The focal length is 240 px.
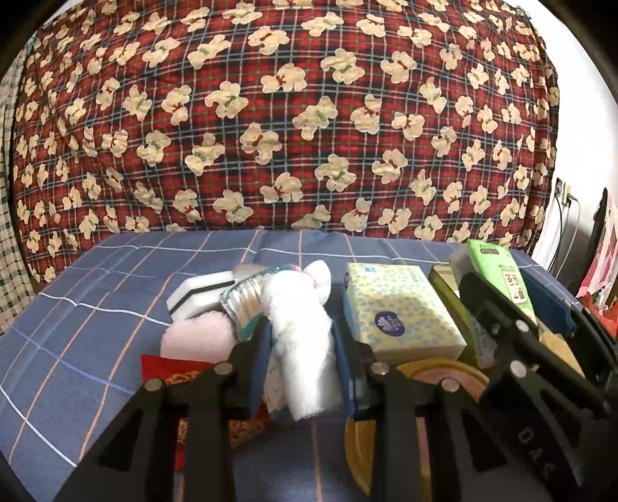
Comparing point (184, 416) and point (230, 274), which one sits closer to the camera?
point (184, 416)

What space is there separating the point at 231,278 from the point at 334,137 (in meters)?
0.307

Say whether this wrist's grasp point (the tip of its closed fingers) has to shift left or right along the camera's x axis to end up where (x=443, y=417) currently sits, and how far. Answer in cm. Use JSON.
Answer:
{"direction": "right", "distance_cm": 4.4}

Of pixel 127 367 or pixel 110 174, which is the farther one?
pixel 110 174

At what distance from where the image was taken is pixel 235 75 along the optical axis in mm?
295

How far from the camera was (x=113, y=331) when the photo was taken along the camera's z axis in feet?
0.625

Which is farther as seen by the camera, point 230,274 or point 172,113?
point 172,113

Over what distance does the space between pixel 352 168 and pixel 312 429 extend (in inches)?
16.07

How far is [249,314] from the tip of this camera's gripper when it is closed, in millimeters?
55

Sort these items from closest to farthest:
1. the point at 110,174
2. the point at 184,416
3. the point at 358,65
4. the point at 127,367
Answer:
the point at 184,416
the point at 127,367
the point at 358,65
the point at 110,174

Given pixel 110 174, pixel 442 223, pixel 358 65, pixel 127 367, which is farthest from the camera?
pixel 442 223

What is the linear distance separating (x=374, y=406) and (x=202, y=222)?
0.468 metres

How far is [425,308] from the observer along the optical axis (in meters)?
0.185

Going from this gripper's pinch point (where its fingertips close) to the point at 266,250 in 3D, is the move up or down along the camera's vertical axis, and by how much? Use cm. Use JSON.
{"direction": "up", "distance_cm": 5.7}

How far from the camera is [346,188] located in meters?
0.427

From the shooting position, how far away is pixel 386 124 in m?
0.362

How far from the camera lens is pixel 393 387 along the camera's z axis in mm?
67

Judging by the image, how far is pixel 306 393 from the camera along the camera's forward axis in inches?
3.53

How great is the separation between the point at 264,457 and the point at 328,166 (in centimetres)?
42.3

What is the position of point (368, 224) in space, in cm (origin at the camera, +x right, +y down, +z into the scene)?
(13.9, -8.4, 48.2)

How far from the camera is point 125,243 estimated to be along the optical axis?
15.19 inches

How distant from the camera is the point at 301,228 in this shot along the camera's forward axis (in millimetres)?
476

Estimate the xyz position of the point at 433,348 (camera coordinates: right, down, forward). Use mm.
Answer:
(99, 64, 150)

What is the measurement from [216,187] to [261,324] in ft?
1.203

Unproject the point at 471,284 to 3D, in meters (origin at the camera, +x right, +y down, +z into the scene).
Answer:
(0.086, 0.011, 0.098)

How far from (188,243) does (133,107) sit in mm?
307

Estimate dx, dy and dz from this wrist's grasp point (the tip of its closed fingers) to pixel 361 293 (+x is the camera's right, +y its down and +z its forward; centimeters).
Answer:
(5.4, -0.9, 7.6)
